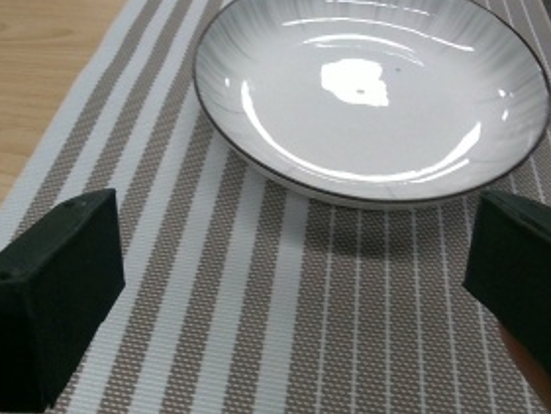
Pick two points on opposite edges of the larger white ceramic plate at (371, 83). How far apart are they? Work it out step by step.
Real span ≈ 17.5 cm
Edges: (197, 89), (548, 89)
Apparent span = 548 - 197 = 351 px
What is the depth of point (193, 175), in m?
0.221
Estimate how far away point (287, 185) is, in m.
0.185
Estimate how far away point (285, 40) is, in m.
0.270
